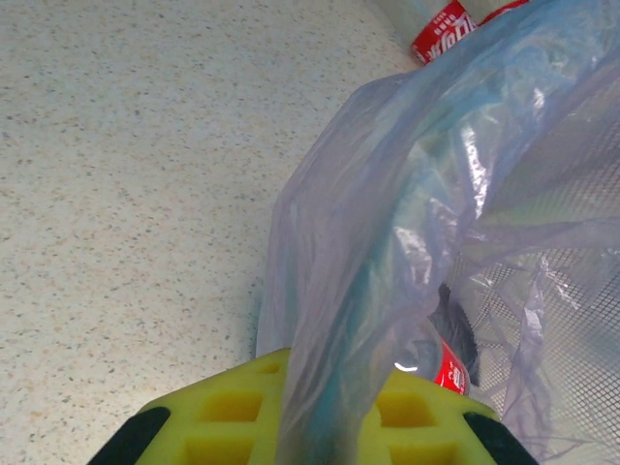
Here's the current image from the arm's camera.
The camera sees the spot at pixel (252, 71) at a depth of 38 centimetres.
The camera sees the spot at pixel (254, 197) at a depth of 35 centimetres.
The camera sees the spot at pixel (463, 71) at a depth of 8 centimetres.
